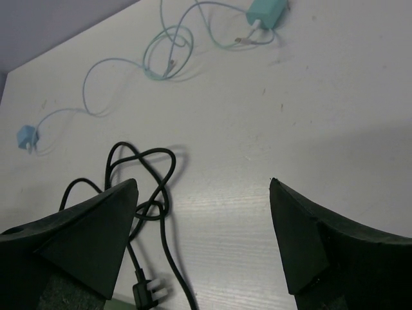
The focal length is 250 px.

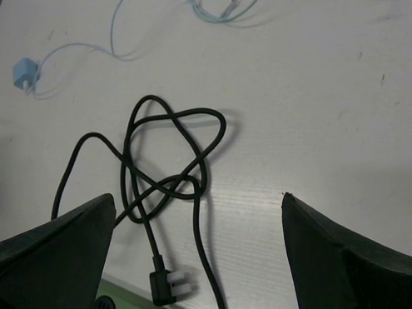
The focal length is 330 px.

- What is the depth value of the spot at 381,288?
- Around 6.2 cm.
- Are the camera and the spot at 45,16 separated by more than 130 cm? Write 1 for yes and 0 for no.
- 0
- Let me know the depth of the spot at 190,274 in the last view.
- Around 36.2 cm.
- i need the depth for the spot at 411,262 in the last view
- Around 7.5 cm.
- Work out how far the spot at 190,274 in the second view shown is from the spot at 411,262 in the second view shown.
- Around 31.3 cm.
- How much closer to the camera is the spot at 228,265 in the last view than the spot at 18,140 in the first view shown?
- 25.6 cm.
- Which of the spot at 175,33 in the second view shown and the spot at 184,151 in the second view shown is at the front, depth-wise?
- The spot at 184,151 in the second view shown.
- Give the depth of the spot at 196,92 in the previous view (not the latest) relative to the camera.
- Around 41.2 cm.
